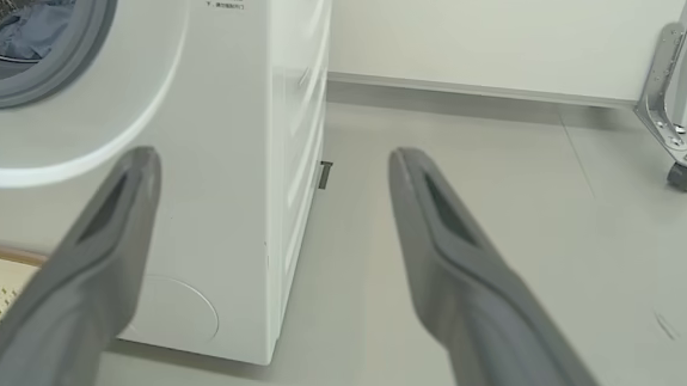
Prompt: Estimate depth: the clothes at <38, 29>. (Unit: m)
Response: 0.529 m

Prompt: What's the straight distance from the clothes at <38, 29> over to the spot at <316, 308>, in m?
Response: 0.435 m

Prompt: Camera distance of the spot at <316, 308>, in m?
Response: 0.722 m

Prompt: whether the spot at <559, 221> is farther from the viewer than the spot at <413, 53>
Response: nope

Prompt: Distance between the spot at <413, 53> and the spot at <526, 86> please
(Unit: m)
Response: 0.203 m

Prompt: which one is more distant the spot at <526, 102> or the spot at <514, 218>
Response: the spot at <526, 102>

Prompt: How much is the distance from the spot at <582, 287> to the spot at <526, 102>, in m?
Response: 0.494 m

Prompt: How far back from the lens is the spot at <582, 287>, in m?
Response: 0.803 m

